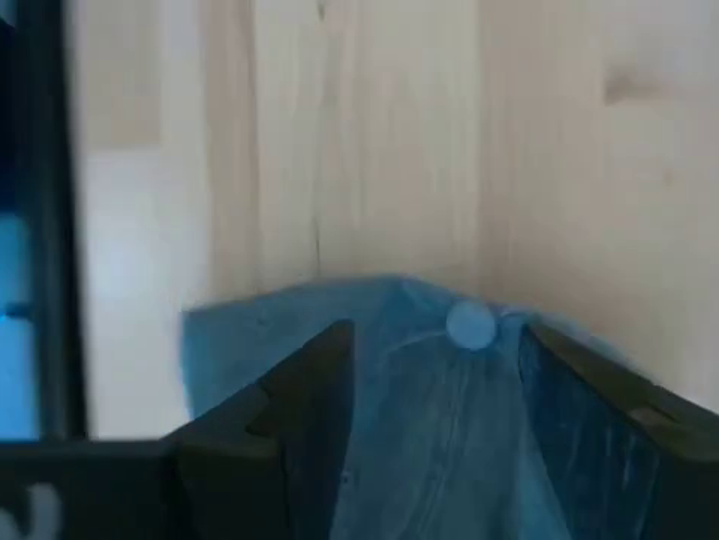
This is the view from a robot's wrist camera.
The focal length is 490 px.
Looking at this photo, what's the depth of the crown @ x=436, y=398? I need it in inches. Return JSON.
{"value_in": 6.9}
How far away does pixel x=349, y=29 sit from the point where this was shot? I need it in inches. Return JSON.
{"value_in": 8.1}
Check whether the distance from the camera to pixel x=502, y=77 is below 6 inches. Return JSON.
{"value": false}
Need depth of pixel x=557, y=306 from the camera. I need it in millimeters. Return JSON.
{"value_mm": 192}
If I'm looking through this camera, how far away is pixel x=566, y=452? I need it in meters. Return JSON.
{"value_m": 0.081}
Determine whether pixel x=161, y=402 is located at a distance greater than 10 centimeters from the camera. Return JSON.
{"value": true}
